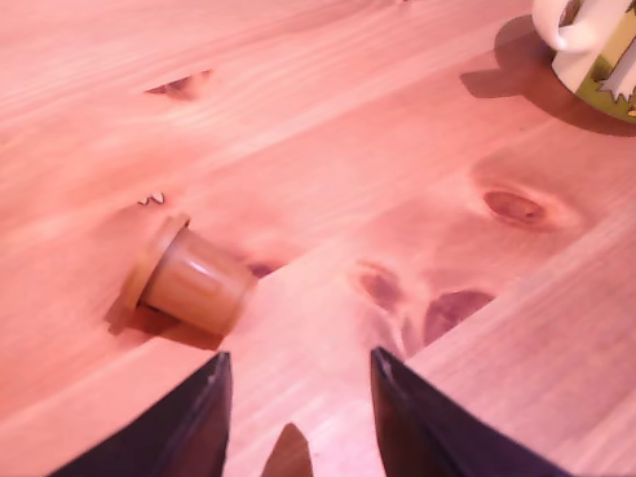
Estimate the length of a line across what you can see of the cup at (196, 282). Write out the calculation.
True size: about 3.1 cm
Edges: (142, 253), (242, 308)
Apparent size = sqrt((242 - 142)^2 + (308 - 253)^2) = 114 px
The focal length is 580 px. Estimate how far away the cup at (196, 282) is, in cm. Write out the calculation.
Distance from the camera = focal length * true size / apparent size = 580 * 3.1 / 114 = 15.8 cm
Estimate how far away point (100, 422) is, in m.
0.154
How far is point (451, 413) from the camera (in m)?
0.094
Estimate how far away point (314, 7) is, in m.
0.276
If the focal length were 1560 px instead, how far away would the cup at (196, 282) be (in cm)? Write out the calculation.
Distance from the camera = focal length * true size / apparent size = 1560 * 3.1 / 114 = 42.4 cm
